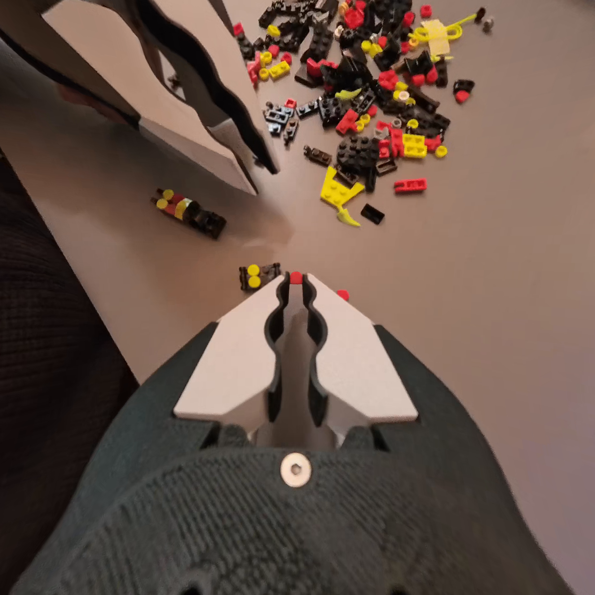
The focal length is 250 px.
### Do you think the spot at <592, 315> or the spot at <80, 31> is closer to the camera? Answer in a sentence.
In the depth comparison of the spot at <592, 315> and the spot at <80, 31>, the closer one is the spot at <80, 31>.

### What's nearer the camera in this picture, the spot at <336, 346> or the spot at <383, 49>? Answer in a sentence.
For the spot at <336, 346> versus the spot at <383, 49>, closer to the camera is the spot at <336, 346>.

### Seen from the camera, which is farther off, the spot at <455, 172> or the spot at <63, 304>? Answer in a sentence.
In terms of distance to the camera, between the spot at <455, 172> and the spot at <63, 304> the larger belongs to the spot at <455, 172>.

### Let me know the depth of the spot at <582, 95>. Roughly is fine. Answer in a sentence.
The spot at <582, 95> is at a depth of 0.20 m.

